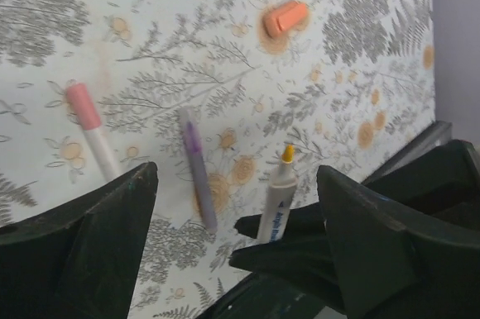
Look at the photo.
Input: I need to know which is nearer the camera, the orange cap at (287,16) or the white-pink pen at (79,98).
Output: The white-pink pen, by the look of it.
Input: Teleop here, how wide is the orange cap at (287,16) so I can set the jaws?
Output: I'd put it at 21 mm.
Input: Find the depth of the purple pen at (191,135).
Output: About 276 mm from the camera.
